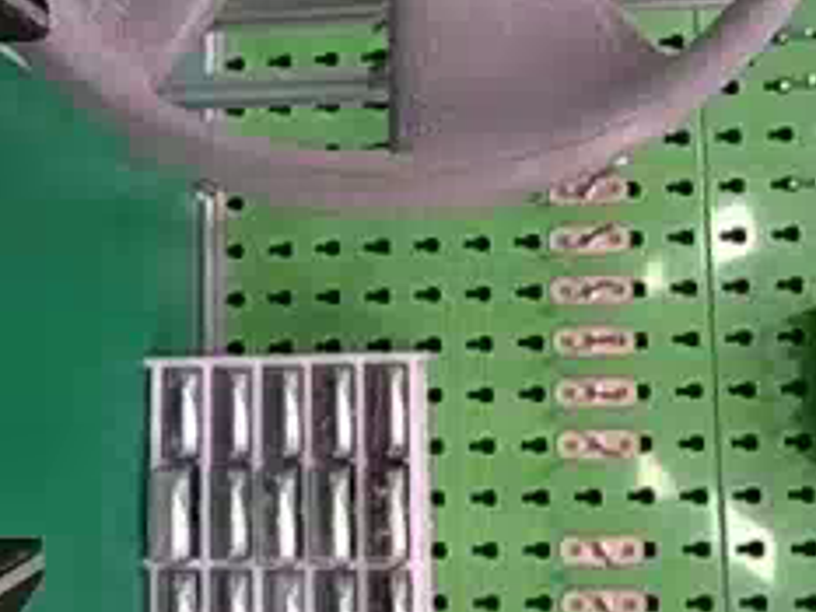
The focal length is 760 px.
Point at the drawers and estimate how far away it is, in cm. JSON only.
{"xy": [285, 561], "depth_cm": 57.8}
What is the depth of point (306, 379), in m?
0.596
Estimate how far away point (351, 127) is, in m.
0.770
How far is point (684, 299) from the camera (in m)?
0.726
